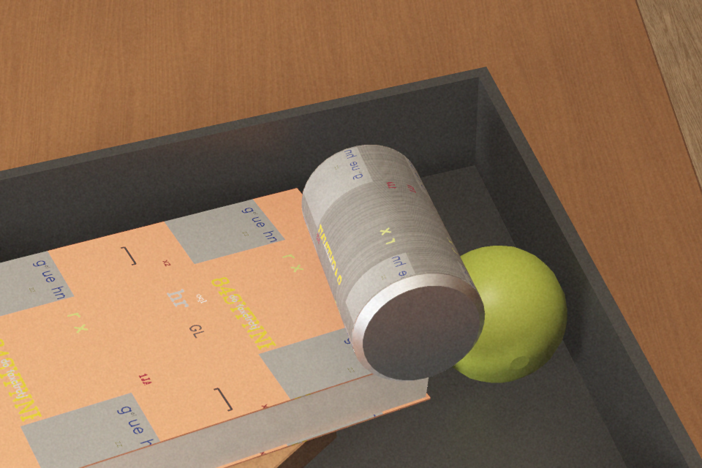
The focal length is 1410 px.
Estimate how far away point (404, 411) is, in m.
0.752
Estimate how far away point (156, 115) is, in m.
0.924
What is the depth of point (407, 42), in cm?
96.8
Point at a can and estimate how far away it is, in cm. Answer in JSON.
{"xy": [390, 265], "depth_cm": 66.4}
